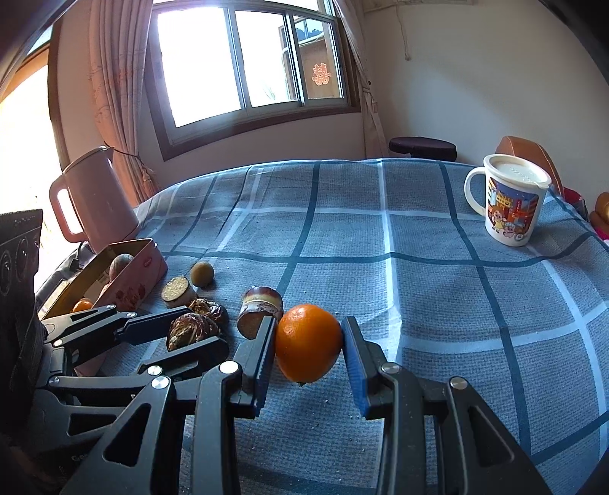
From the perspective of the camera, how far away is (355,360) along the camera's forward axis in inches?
3.44

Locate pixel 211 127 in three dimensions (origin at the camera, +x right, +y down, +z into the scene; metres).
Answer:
(-0.568, -0.794, 1.130)

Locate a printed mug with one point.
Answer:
(507, 200)

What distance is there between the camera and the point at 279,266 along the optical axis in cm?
25.3

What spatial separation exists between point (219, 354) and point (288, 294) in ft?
0.347

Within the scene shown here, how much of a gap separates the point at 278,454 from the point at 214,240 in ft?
0.942

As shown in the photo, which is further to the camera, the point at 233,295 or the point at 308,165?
the point at 308,165

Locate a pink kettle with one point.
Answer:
(93,200)

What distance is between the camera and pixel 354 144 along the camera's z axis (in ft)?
6.634

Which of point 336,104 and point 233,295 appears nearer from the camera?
point 233,295

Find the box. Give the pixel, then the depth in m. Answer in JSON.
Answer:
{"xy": [133, 275], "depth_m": 0.225}

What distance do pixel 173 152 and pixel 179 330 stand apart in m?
1.233

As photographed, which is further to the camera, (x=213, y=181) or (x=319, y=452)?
(x=213, y=181)

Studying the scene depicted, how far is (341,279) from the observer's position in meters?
0.222

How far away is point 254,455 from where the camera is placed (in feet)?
0.338

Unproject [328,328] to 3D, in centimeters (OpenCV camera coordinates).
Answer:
(1.0, 3.1, 10.6)

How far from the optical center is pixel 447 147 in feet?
4.806

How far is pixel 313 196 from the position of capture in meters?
0.345

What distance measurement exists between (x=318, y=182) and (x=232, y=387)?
0.332m

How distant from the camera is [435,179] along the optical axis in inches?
11.78
